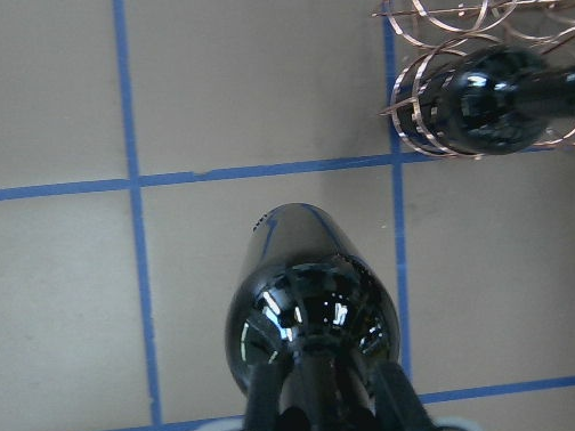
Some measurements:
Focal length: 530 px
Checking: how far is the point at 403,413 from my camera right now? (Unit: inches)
Maybe 5.0 in.
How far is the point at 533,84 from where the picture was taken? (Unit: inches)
The depth is 11.1 in.
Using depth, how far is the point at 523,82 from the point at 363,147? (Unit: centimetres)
Roughly 20.8 cm in a straight line.
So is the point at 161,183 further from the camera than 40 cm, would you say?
Yes
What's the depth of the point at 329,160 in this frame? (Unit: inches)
I'd say 19.4 in.
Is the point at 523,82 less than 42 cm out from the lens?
Yes
